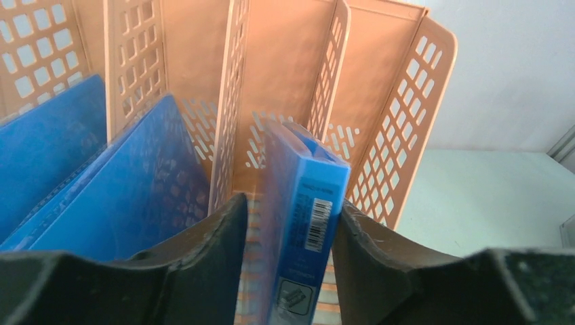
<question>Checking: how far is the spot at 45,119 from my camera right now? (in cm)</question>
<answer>Looks like 23.6 cm.</answer>
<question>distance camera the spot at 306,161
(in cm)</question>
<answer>I'd say 10.3 cm.</answer>
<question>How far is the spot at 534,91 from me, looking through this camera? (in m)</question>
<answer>It's about 0.597 m away.</answer>
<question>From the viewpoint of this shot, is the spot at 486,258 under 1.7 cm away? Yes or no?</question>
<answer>no</answer>
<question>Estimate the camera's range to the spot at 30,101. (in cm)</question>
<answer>I'd estimate 23.5 cm.</answer>
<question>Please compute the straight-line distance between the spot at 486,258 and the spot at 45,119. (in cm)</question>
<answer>Just about 30.4 cm.</answer>
